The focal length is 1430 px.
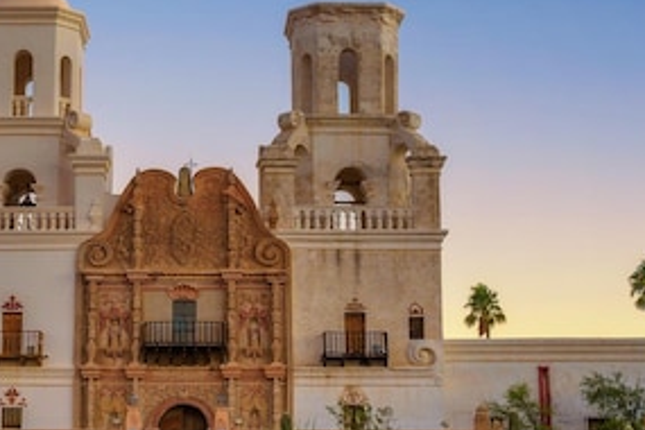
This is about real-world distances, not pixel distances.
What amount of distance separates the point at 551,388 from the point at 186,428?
10971 millimetres

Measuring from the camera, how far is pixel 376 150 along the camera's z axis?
45536 millimetres

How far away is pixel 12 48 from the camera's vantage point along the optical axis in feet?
147

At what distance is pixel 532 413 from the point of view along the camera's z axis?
42.6 metres

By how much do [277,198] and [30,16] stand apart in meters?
9.73

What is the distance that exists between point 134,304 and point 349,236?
263 inches

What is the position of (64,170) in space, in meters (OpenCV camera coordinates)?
(-7.97, -1.38, 43.95)

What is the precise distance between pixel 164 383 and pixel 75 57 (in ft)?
37.3

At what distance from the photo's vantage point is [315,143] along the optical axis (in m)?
45.4

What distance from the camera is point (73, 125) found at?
43705 mm

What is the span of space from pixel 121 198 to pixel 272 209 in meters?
4.55

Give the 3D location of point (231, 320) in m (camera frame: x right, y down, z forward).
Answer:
(-2.63, 3.06, 41.60)

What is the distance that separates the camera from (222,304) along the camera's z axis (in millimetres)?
42081

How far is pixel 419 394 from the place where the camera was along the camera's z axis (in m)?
42.1

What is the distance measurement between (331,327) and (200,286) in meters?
4.05

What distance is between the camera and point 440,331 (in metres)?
42.6

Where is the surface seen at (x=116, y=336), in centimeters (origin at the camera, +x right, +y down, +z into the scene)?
(-599, 353, 4145)

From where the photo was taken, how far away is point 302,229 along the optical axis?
42894 mm
